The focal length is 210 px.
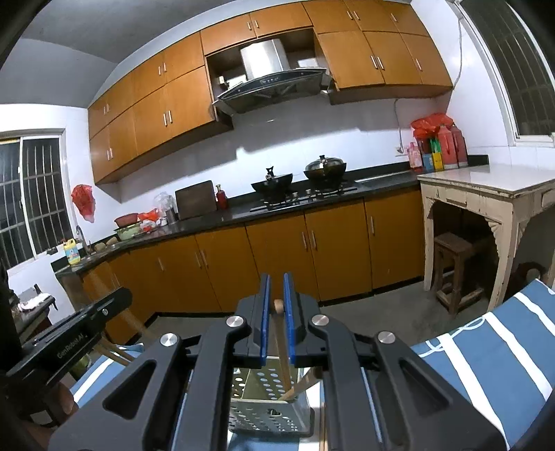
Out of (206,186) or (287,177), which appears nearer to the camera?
(287,177)

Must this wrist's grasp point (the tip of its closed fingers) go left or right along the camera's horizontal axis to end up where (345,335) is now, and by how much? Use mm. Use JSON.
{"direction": "right", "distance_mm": 23}

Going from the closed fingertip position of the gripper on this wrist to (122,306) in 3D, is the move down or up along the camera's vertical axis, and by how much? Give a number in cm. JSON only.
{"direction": "down", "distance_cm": 3.7}

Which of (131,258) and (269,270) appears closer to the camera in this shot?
(269,270)

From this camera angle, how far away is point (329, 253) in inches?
53.05

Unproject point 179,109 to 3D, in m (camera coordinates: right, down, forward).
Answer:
(-0.788, -0.936, 1.416)

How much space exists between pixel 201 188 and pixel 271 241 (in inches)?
38.39

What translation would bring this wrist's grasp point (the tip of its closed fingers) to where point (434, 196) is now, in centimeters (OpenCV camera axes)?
(88.3, -19.7, 83.3)

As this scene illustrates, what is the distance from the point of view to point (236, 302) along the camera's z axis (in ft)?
5.067

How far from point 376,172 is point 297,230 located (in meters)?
0.955

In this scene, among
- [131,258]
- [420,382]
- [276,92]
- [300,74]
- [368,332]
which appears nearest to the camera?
[420,382]

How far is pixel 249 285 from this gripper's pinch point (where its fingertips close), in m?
1.423

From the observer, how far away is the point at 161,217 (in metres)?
1.993

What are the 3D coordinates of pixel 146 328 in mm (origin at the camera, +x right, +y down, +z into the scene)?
(-1217, 960, 1548)

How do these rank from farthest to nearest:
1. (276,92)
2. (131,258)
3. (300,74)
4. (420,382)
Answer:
(131,258)
(276,92)
(300,74)
(420,382)

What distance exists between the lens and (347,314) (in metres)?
1.311

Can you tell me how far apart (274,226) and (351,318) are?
2.599ft

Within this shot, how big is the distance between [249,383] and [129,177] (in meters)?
2.614

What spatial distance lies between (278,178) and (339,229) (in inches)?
21.06

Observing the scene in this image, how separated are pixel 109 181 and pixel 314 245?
7.695ft

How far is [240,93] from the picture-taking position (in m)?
1.296

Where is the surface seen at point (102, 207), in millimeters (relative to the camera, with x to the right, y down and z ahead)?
(-1995, -202, 1833)

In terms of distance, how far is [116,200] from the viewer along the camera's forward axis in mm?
2061

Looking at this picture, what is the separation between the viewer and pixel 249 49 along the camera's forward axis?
1.280 meters

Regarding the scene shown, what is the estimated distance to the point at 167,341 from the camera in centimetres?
6.0

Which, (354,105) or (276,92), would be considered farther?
(354,105)

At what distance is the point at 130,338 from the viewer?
1.313 m
